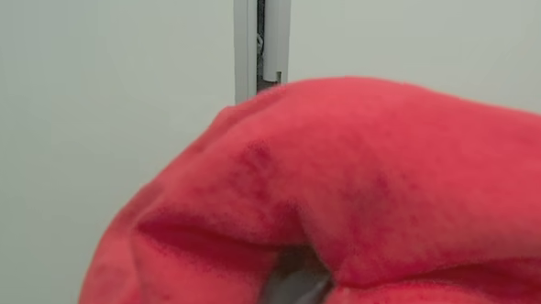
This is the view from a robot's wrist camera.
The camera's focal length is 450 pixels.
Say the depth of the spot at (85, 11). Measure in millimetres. About 607 mm
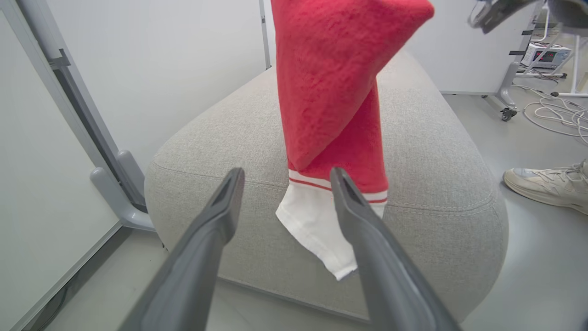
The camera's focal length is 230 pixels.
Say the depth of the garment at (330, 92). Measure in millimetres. About 146 mm
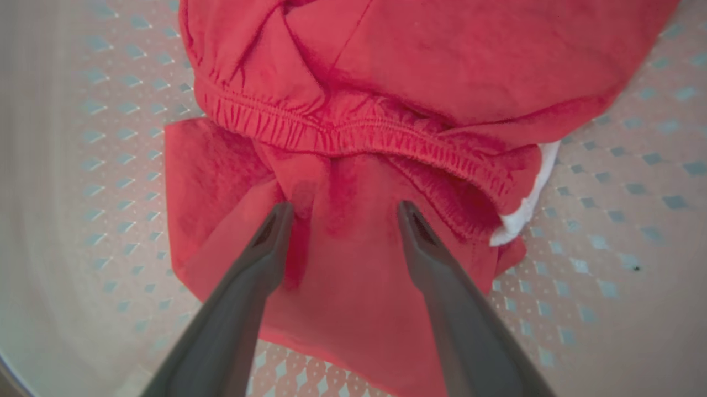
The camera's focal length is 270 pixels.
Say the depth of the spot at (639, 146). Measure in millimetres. About 94 mm
